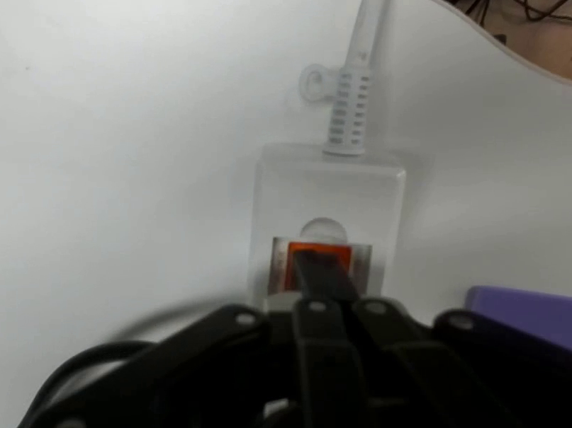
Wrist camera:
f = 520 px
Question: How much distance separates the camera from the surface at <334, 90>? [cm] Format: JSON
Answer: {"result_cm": 19.3}

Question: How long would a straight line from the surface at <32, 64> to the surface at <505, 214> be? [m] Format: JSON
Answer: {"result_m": 0.201}

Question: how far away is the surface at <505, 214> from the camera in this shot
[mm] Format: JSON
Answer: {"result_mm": 222}

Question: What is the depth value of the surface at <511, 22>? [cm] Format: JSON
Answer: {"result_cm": 93.8}

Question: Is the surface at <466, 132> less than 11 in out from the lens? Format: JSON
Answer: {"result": true}

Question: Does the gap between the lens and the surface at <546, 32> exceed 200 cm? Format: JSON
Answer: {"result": false}

